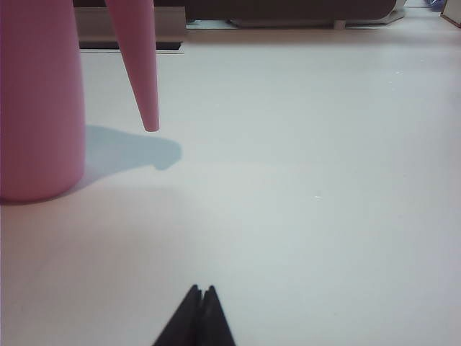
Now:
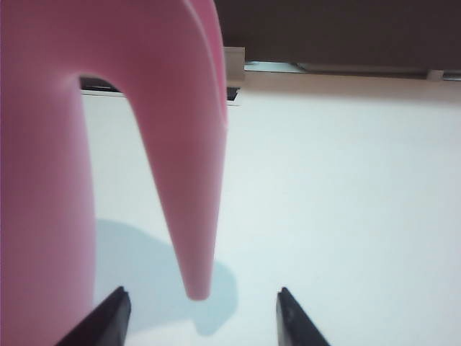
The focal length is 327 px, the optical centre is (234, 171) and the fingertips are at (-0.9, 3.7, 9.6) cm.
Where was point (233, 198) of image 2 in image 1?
[178, 109]
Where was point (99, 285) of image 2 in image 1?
[88, 156]
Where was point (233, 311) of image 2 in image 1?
[179, 159]
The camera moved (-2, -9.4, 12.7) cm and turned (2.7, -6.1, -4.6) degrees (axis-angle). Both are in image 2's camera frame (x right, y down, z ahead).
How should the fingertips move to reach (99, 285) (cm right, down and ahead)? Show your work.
In image 1: (88, 156)
Lens distortion: small
With the camera's turn undone = (88, 156) rotated by (-2.7, 6.1, 4.6) degrees = (129, 162)
Disparity in y = 162 - 285 = -123 px
Pixels from centre = 162 - 171 = -9 px
Depth = (focal length * move down - pixels from centre * move ahead) / disparity = (327 * (-9.4) - (-9) * 12.7) / (-123) = (-3073.8 - (-114.3)) / (-123) = -2959.5 / (-123) = 24.1 cm
Right of the camera = (x - centre x) * depth / focal length = (99 - 234) * 24.1 / 327 = -9.9 cm
Down from the camera = (y - centre y) * depth / focal length = (285 - 171) * 24.1 / 327 = 8.4 cm
From the fingertips = (right, down, depth) - fingertips = (-9.9, 8.4, 24.1) - (-0.9, 3.7, 9.6) = (-9.0, 4.7, 14.5) cm
Would the fingertips close on that exact spot? no
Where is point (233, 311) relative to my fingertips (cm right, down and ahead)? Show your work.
In image 1: (179, 159)
Lens distortion: small
With the camera's turn undone = (179, 159) rotated by (-2.7, 6.1, 4.6) degrees = (215, 172)
Disparity in y = 172 - 311 = -139 px
Pixels from centre = 172 - 171 = 1 px
Depth = (focal length * move down - pixels from centre * move ahead) / disparity = (327 * (-9.4) - 1 * 12.7) / (-139) = (-3073.8 - 12.7) / (-139) = -3086.5 / (-139) = 22.2 cm
Right of the camera = (x - centre x) * depth / focal length = (233 - 234) * 22.2 / 327 = -0.1 cm
Down from the camera = (y - centre y) * depth / focal length = (311 - 171) * 22.2 / 327 = 9.5 cm
From the fingertips = (right, down, depth) - fingertips = (-0.1, 9.5, 22.2) - (-0.9, 3.7, 9.6) = (0.8, 5.8, 12.6) cm
Would the fingertips close on that exact spot? no
